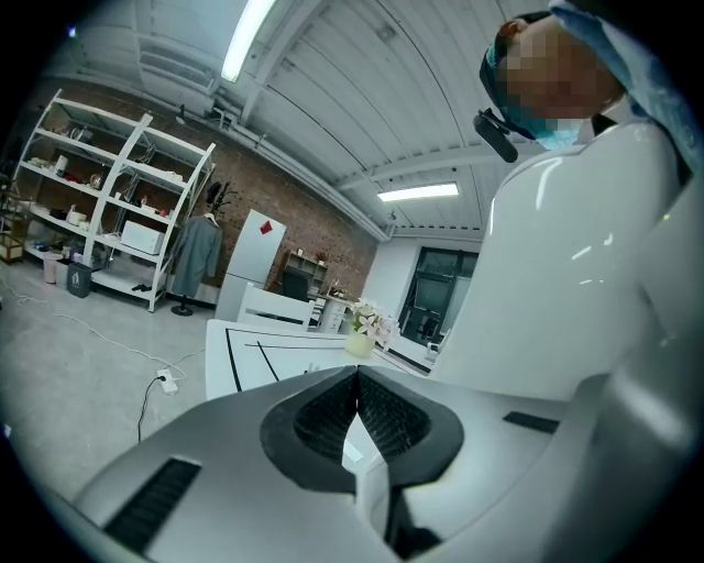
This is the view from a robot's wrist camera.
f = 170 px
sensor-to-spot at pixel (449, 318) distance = 3.1 m
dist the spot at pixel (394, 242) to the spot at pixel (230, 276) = 3.6 m
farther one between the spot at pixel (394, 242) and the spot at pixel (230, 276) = The spot at pixel (394, 242)
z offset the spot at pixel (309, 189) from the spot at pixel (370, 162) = 0.6 m
